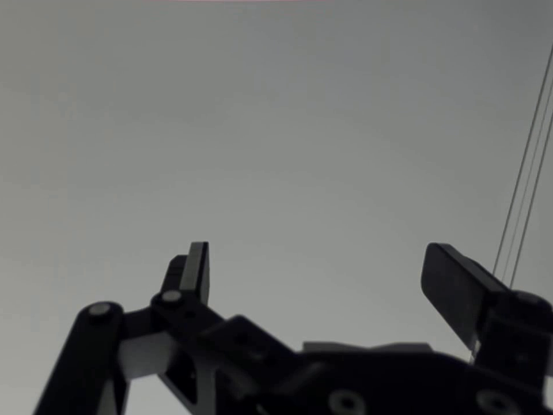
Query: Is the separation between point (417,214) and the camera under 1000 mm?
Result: yes
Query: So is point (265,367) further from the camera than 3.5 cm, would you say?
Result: yes
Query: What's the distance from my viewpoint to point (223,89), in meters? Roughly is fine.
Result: about 0.34 m
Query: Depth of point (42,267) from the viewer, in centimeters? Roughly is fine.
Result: about 25 cm
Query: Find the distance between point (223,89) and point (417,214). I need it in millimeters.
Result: about 290 mm
